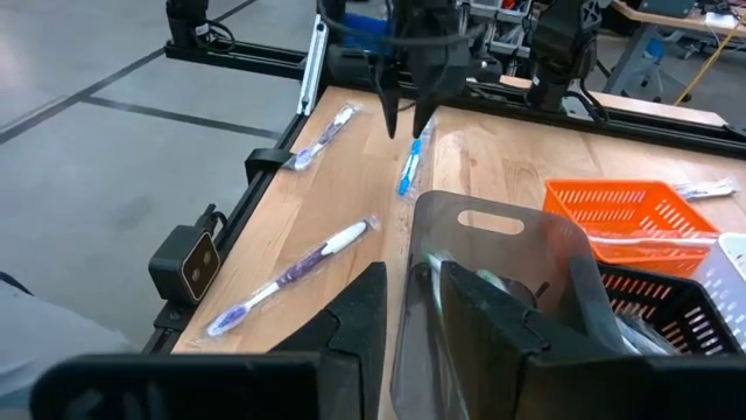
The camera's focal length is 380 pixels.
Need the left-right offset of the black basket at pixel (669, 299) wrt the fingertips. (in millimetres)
239 mm right.
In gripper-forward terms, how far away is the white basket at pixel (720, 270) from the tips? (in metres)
Something like 0.168 m.
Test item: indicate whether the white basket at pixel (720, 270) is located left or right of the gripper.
I'd say right.
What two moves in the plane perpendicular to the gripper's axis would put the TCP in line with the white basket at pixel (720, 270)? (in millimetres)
Move 266 mm right and 93 mm down.
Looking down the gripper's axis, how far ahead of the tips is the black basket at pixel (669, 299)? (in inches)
Around 6.9 in forward.
